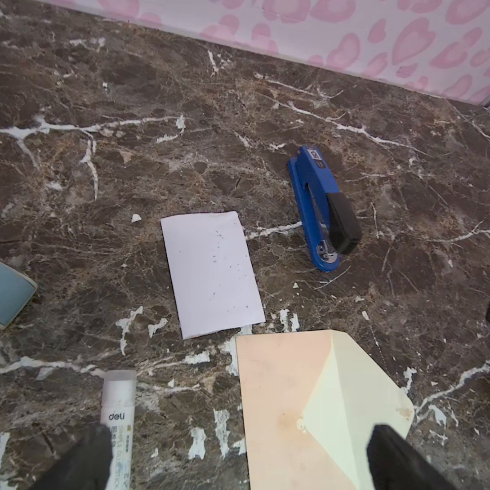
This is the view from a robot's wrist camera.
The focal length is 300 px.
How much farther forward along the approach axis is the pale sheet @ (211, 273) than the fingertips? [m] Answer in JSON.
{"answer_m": 0.217}
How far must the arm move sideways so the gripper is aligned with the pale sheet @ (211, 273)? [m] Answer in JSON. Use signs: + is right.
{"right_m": -0.025}
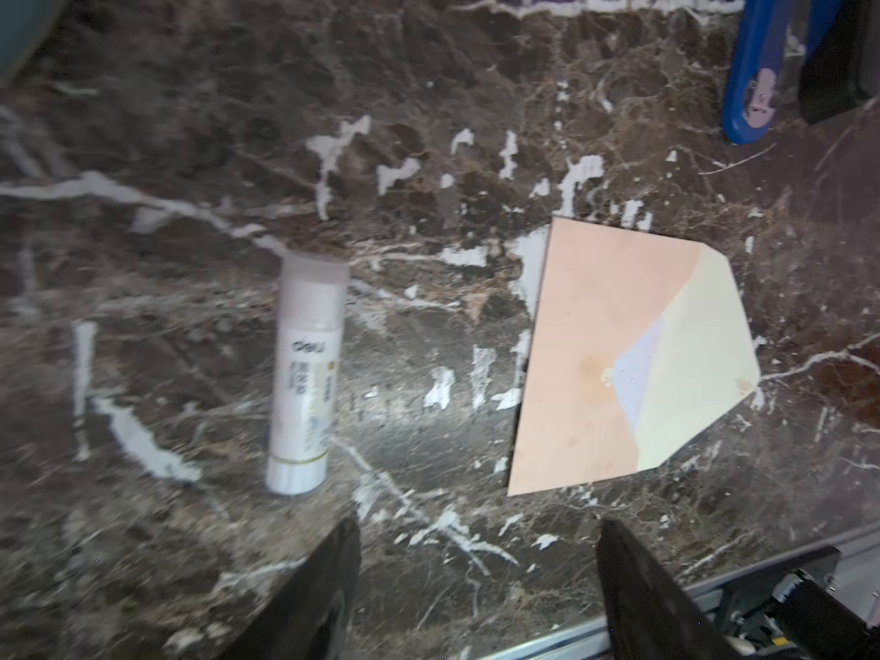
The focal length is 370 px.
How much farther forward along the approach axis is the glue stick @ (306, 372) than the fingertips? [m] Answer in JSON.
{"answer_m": 0.066}
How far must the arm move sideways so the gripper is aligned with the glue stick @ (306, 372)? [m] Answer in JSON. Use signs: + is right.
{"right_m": -0.068}
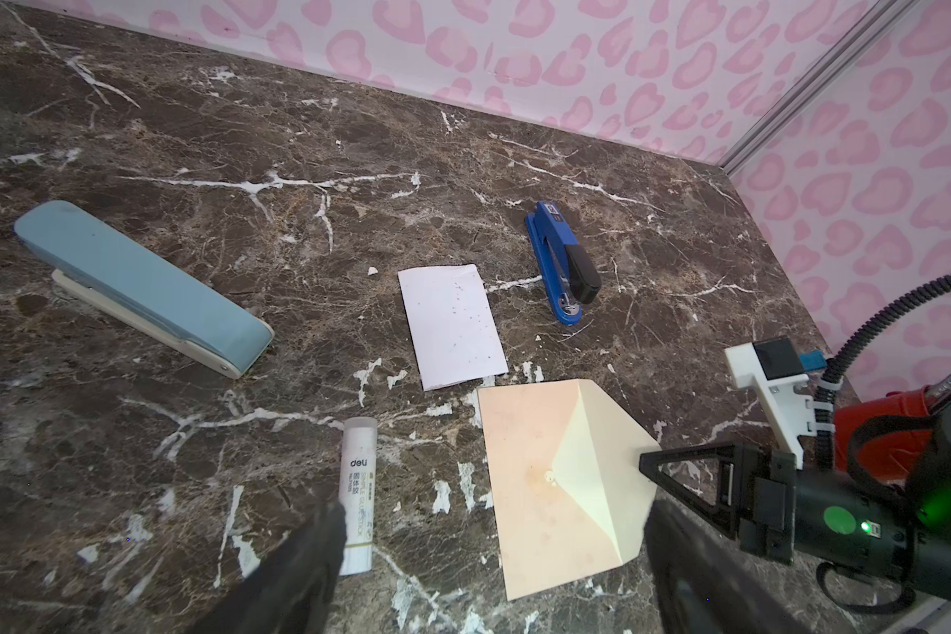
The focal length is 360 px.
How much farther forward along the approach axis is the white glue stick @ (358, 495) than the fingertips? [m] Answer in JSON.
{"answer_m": 0.113}
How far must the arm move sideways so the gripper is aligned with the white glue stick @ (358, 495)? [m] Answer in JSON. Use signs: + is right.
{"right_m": -0.095}
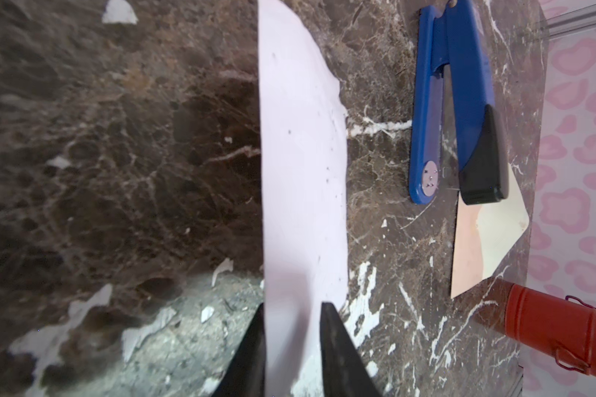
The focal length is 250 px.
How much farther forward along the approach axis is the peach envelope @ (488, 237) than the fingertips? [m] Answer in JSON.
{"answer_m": 0.199}
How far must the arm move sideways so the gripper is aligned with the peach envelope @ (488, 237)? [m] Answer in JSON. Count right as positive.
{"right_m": 0.264}
